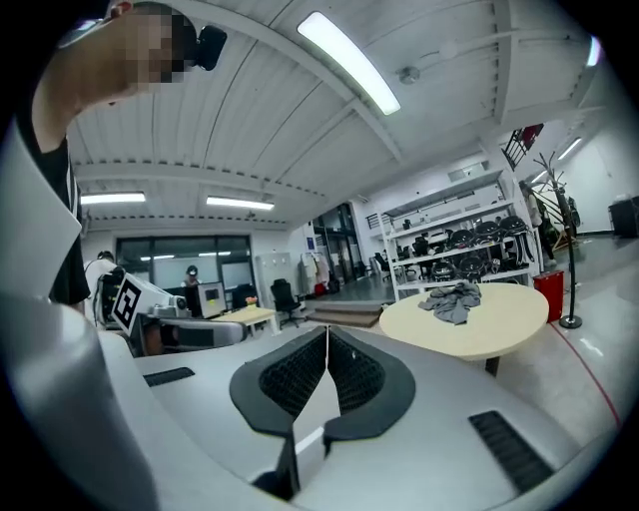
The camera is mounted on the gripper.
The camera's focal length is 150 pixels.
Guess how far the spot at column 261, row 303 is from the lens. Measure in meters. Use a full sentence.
The depth of the spot at column 261, row 303 is 3.773 m.

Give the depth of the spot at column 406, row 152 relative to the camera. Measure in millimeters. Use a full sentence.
Measured from the camera, the spot at column 406, row 152 is 2203 mm away.

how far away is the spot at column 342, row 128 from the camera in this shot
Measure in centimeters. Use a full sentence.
The distance between the lens and the spot at column 342, row 128 is 163.6 cm.

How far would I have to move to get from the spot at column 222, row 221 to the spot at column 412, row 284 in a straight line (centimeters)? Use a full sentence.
A string stretched from the spot at column 222, row 221 to the spot at column 412, row 284 would measure 440.9 cm.

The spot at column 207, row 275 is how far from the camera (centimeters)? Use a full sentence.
Along the camera's viewing axis, the spot at column 207, row 275 is 327.2 cm out.

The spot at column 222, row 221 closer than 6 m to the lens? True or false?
true

